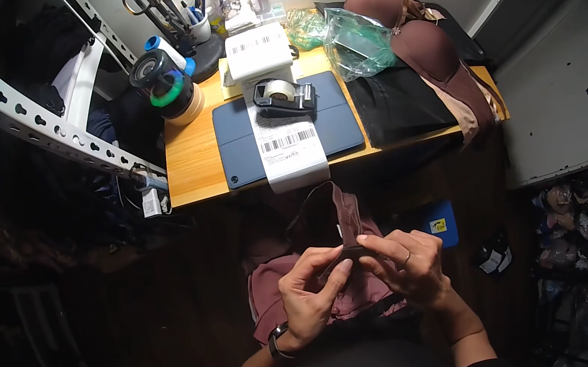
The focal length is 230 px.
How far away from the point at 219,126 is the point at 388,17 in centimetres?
39.6

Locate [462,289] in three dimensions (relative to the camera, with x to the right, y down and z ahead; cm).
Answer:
(91.5, 59.8, 92.3)

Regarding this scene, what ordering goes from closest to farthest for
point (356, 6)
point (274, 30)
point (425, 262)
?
point (425, 262) < point (274, 30) < point (356, 6)

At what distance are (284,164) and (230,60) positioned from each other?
19.6 cm

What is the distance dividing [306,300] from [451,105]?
0.441 metres

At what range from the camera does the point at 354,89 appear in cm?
38.7

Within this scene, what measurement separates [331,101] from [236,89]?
18.4cm

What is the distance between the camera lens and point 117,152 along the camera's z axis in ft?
0.986

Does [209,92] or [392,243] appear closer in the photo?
[392,243]

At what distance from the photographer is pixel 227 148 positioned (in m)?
0.386

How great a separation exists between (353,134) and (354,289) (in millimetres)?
306

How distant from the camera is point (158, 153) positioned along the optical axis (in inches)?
19.81

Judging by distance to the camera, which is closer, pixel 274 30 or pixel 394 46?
pixel 274 30

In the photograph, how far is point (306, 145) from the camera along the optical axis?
374mm

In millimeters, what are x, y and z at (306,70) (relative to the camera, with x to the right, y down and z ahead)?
(22, -221, 413)

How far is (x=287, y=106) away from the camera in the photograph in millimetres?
356

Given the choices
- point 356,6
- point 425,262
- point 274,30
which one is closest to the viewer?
point 425,262

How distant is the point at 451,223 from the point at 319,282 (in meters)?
0.531

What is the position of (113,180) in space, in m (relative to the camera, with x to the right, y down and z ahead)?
(-0.468, -0.005, 0.461)

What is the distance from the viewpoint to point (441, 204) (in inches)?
23.14

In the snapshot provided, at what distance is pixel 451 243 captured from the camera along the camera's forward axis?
53.9cm

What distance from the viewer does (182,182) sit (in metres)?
0.392
